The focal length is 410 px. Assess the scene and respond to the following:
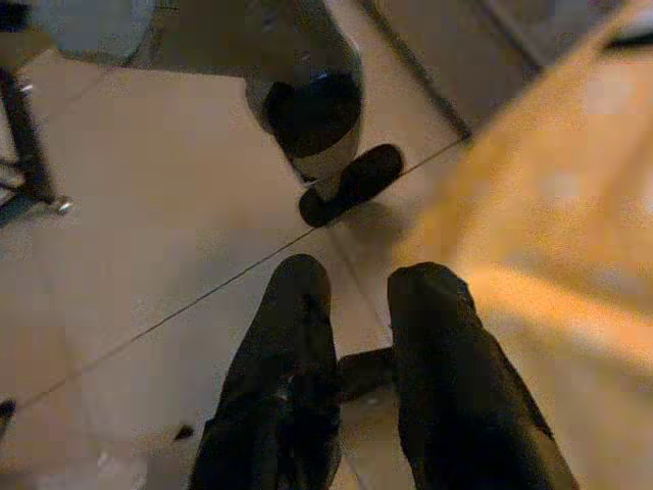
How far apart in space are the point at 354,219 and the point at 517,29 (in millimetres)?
353

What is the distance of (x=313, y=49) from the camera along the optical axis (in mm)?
281

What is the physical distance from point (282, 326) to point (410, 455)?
2.9 centimetres

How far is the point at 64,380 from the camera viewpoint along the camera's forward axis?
0.76 meters

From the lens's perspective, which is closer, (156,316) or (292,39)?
(292,39)

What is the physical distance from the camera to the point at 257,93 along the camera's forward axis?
33.6 centimetres

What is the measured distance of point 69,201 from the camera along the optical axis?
2.812 ft

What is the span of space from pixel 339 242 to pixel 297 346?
602mm

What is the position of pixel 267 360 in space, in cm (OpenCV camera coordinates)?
(-0.9, 2.0, 6.6)

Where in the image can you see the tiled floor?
(134, 235)

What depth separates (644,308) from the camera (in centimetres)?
13.2

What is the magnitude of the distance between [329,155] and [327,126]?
0.05 metres

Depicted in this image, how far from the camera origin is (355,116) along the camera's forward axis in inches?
14.14

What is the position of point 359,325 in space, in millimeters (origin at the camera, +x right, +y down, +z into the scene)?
(53, 133, 630)

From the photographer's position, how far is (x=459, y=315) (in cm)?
7.3

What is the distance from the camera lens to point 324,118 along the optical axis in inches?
13.58

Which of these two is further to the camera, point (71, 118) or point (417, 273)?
point (71, 118)

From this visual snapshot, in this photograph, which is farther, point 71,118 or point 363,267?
point 71,118
